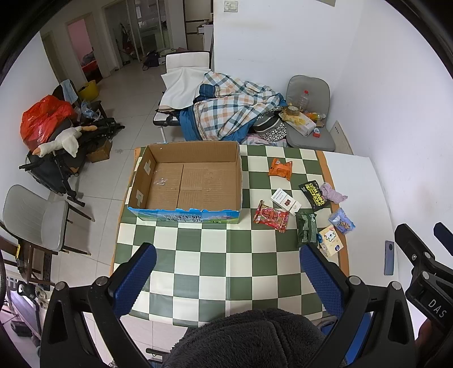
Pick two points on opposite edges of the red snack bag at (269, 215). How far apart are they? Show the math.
Real size ≈ 11.1 cm
Edge pixels: (256, 210), (287, 223)
Size in the image = √((287 - 256)² + (223 - 210)²) = 34 px
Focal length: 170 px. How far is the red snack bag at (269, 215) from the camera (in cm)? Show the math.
Distance from the camera = focal length × real size / size in the image = 170 × 11.1 / 34 = 55.5 cm
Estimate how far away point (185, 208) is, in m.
0.572
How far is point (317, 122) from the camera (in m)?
1.212
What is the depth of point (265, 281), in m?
0.474
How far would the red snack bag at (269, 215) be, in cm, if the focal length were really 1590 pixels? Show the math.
Distance from the camera = focal length × real size / size in the image = 1590 × 11.1 / 34 = 519.1 cm
